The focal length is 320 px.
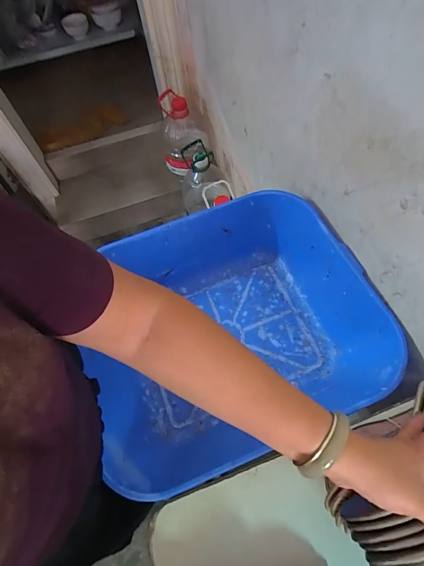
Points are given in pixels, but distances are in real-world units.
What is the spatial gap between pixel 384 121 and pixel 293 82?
30.7cm

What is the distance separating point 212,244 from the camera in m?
0.842

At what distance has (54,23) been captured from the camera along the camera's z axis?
6.305 feet

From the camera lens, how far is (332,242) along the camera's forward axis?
707 millimetres

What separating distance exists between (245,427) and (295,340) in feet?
1.552

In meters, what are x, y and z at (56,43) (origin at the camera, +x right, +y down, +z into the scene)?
(-0.963, -1.494, 1.989)

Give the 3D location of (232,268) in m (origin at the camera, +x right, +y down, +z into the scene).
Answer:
(0.056, -0.040, 0.880)

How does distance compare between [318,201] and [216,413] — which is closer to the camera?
[216,413]

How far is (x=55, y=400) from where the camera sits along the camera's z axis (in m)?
0.261

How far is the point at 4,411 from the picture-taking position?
0.225 meters

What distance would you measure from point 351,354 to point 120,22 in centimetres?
225.4

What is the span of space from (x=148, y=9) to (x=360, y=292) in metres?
1.308

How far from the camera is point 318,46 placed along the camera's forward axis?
0.578 meters

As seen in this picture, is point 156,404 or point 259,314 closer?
point 156,404

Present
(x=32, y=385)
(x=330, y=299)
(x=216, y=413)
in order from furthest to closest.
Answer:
1. (x=330, y=299)
2. (x=216, y=413)
3. (x=32, y=385)

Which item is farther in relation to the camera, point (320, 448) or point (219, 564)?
point (219, 564)

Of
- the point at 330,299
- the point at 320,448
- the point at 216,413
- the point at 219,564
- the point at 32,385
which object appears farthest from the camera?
the point at 330,299

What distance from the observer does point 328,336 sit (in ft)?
2.459

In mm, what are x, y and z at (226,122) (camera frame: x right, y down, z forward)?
(54, -596, 1182)

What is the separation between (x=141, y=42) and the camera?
1.758 meters

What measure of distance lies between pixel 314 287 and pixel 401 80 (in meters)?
0.453

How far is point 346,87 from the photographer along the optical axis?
0.533 m

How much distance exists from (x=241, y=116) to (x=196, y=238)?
20.46 inches
